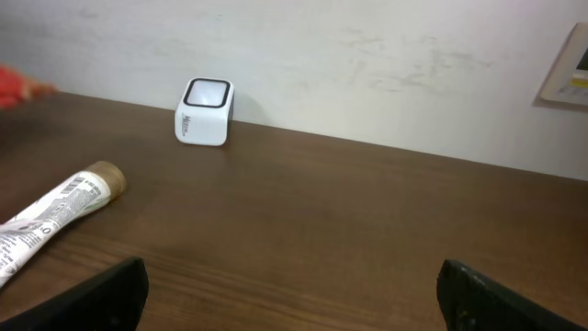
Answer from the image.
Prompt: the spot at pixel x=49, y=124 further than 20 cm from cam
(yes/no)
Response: Yes.

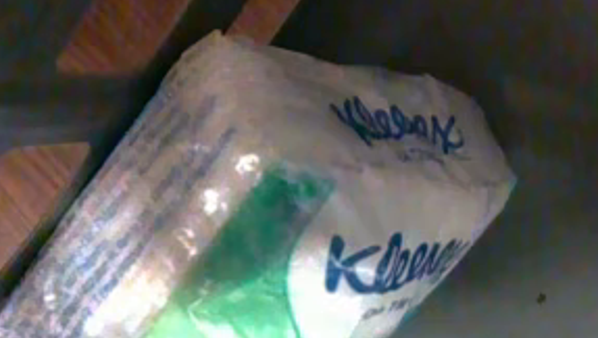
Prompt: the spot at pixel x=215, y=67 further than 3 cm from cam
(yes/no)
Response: Yes.

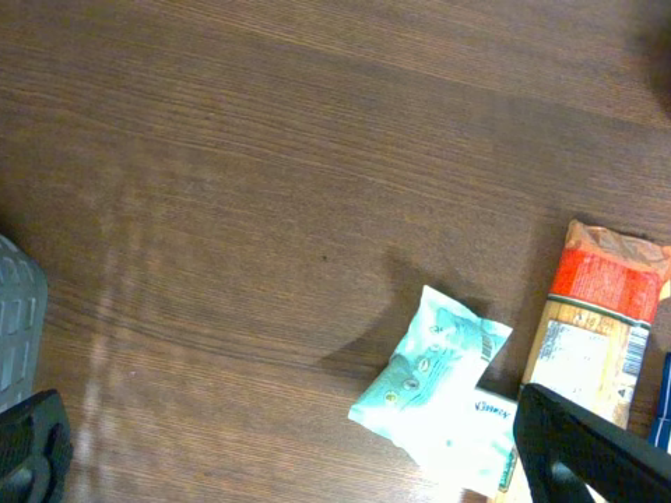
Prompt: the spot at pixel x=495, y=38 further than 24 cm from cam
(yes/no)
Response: Yes.

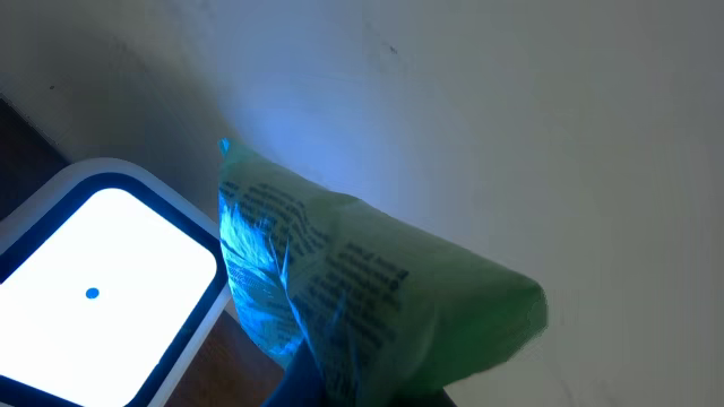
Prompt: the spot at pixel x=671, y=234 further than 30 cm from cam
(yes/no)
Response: No.

